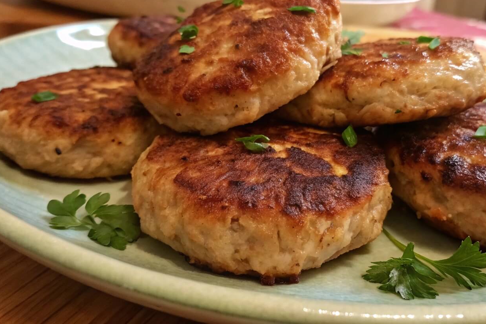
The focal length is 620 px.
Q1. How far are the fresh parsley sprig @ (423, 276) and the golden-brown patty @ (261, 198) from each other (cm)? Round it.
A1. 5 cm

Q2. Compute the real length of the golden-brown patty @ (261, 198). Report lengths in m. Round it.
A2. 0.08 m

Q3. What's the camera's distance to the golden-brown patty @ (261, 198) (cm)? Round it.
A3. 19 cm

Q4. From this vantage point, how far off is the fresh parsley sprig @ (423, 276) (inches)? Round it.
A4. 7 in

